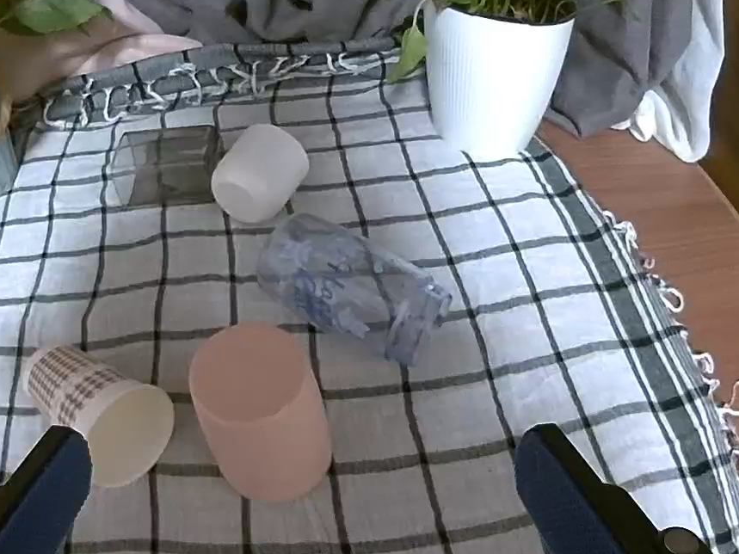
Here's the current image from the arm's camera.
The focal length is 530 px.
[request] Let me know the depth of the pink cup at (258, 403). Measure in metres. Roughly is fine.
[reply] It's about 0.23 metres away.
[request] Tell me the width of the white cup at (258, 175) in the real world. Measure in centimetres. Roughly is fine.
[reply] My estimate is 8 centimetres.
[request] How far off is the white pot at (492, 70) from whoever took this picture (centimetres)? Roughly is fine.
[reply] Approximately 41 centimetres.
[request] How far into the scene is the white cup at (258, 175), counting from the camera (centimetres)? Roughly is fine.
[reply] That's 42 centimetres.
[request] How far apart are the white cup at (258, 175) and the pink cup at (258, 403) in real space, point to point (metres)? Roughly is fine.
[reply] Approximately 0.23 metres.
